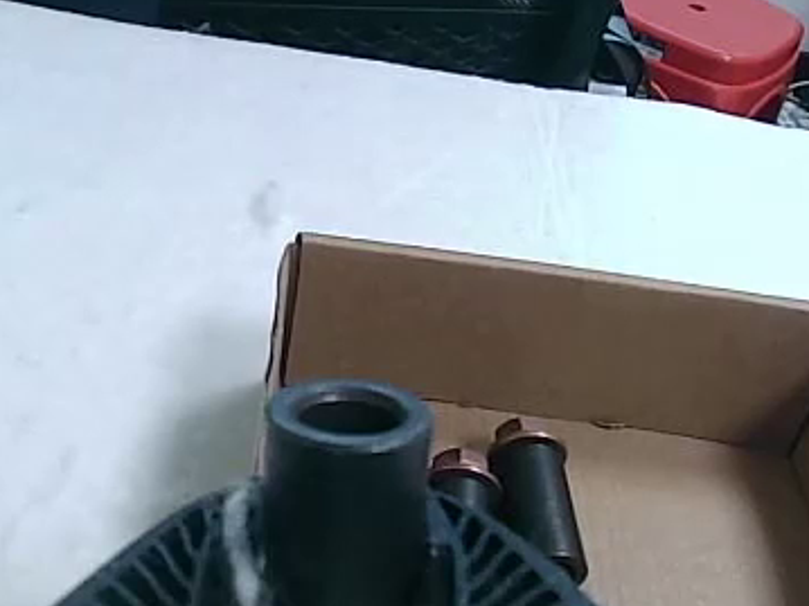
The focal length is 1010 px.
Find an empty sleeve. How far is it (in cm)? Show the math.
Pixel: (343, 469)
Opposite edges: (262, 544), (423, 557)
Span in the image = sqrt((423 - 262)^2 + (557 - 544)^2) = 162 px
Actual span: about 1.9 cm
Distance = focal length * actual span / span in the image = 1010 * 1.9 / 162 = 11.8 cm
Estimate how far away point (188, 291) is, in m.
0.32
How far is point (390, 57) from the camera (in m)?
0.71
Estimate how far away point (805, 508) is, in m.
0.29
